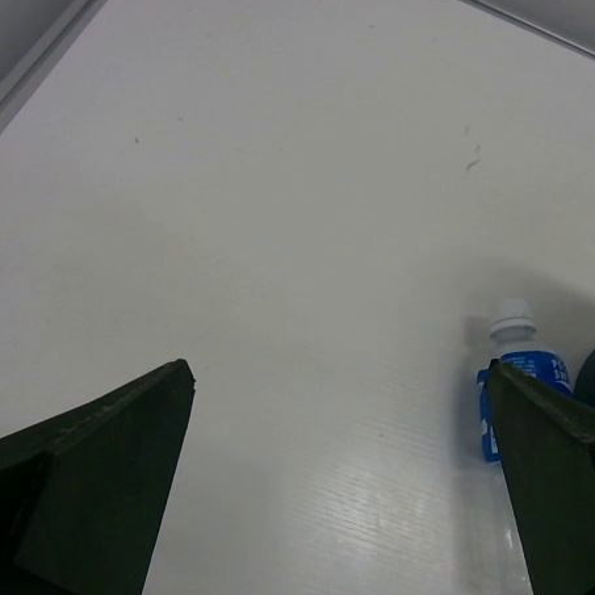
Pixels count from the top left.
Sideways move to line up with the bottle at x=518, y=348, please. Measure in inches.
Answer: 4.8 inches right
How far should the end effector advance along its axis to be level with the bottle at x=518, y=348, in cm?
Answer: 13.7 centimeters
